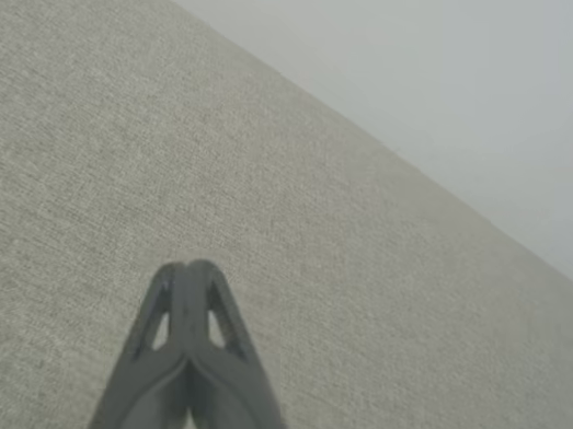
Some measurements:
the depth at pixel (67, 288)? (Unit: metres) The depth is 0.180 metres.
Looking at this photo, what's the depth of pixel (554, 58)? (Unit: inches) It's roughly 24.7 inches from the lens.
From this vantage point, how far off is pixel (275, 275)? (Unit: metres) 0.256 metres or so.
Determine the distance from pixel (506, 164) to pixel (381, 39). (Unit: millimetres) The distance is about 230 millimetres.
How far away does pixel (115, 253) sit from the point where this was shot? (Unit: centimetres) Close to 20.3 centimetres.
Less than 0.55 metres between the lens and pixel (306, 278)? Yes
